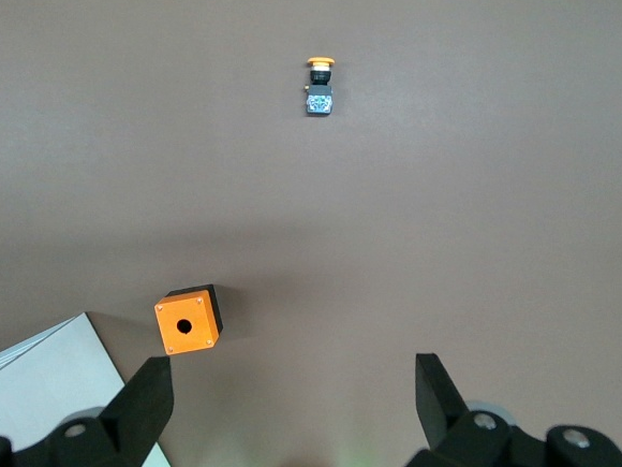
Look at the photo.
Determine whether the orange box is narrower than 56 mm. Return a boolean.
False
